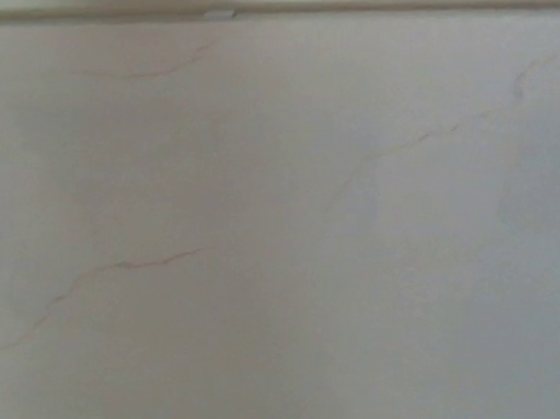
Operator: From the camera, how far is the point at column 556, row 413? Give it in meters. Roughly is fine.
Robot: 0.23 m
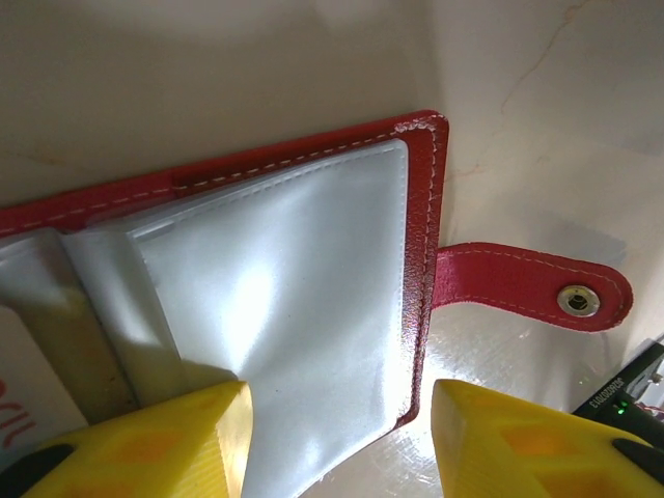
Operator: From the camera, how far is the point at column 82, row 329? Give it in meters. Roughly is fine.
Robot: 0.07 m
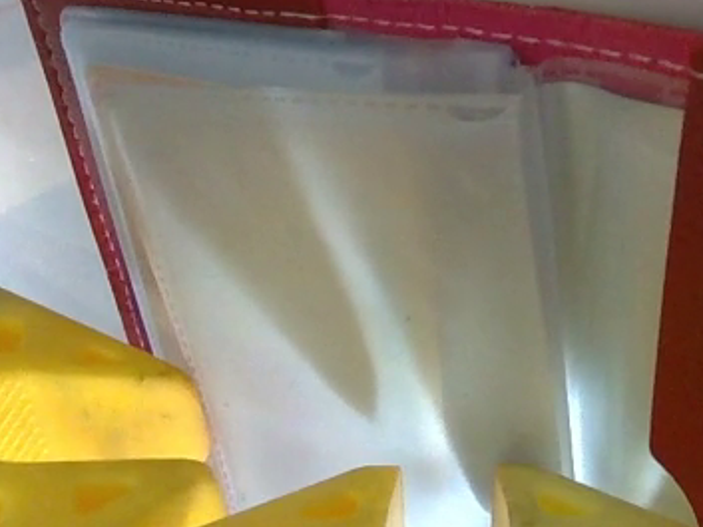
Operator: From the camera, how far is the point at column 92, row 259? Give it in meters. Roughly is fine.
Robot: 0.16 m
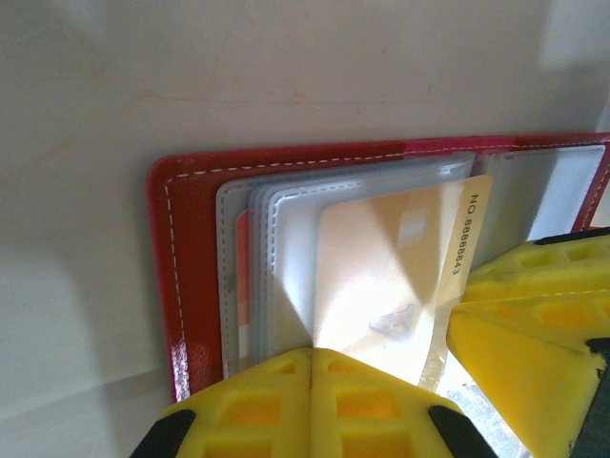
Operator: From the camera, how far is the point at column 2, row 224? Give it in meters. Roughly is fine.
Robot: 0.06 m
